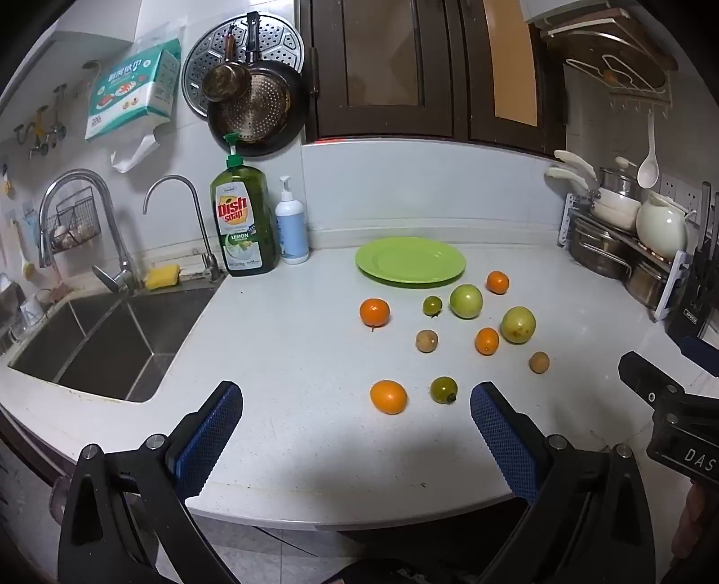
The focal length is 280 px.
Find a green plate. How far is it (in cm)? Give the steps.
Location: (403, 260)
Endpoints: (355, 258), (465, 262)
Apparent size = √((465 − 355)² + (262 − 258)²) = 110 px
Real size ≈ 22.1 cm
Depth = focal length × real size / apparent size = 280 × 22.1 / 110 = 56.3 cm
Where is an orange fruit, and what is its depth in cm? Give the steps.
Location: (388, 396)
Endpoints: (384, 413), (392, 380)
Apparent size = √((392 − 384)² + (413 − 380)²) = 34 px
Real size ≈ 3.3 cm
Depth = focal length × real size / apparent size = 280 × 3.3 / 34 = 27.2 cm
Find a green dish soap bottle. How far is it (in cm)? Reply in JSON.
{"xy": [238, 191], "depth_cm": 45.0}
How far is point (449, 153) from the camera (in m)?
0.55
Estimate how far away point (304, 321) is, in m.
0.41
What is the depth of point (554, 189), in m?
0.58
